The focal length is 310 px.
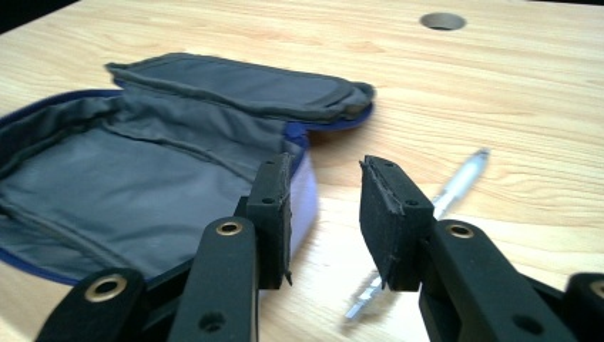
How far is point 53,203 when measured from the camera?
0.20m

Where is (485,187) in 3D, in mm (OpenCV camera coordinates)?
(116, 11, 194)

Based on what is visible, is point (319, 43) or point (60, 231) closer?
point (60, 231)

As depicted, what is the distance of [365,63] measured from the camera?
0.30m

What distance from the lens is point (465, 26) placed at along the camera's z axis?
1.125 ft

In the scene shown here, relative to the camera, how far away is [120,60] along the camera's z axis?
347mm

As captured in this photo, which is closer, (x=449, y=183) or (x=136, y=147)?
(x=449, y=183)

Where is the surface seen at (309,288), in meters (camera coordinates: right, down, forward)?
(0.004, 0.061, 0.160)

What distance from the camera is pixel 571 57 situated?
0.935ft

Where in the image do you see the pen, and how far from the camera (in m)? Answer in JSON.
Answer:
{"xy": [462, 180], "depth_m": 0.191}

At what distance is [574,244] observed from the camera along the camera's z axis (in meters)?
0.17

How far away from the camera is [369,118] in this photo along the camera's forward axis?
0.25 m

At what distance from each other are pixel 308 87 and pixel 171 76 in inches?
4.85

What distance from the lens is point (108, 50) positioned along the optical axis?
36.6cm

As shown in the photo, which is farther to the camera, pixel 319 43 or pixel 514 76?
pixel 319 43

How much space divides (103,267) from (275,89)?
0.16 meters

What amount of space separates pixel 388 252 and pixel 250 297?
4.0 centimetres

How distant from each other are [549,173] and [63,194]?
317 mm
